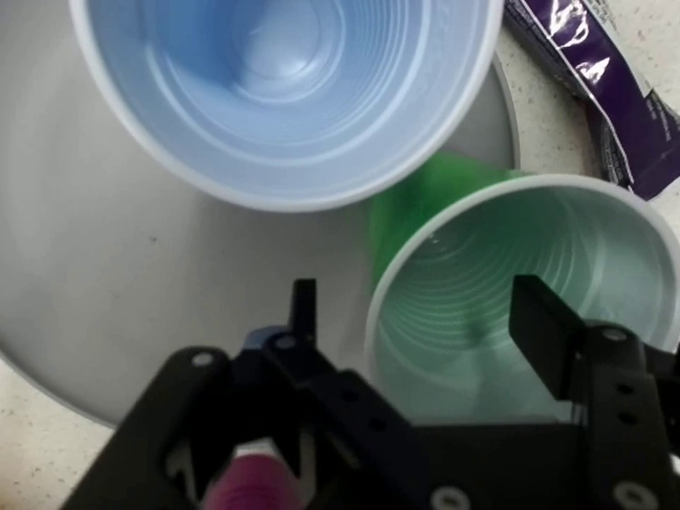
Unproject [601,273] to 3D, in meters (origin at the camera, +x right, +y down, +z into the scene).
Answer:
(0.093, 0.007, 0.188)

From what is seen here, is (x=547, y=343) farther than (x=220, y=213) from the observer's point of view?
No

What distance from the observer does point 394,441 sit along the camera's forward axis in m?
0.082

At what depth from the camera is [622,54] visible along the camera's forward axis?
0.708 ft

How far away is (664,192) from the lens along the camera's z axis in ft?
0.916

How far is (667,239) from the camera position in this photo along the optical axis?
0.524 ft

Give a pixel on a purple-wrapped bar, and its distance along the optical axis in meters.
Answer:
(622, 106), 0.221 meters

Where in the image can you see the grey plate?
[76,284]

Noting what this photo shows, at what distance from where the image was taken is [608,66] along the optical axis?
217 mm

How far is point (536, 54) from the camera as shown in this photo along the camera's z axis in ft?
0.792

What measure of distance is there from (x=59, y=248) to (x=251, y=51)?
128 millimetres

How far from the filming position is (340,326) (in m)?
0.276

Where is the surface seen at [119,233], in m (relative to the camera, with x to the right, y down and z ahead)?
(-0.104, -0.010, 0.240)

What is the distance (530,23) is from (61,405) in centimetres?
29.7

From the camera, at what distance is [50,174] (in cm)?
22.5

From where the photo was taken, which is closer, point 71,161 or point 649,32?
point 71,161

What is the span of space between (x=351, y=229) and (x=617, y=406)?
0.177m

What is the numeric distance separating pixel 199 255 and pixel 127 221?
3.7cm

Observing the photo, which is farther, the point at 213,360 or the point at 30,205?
the point at 30,205
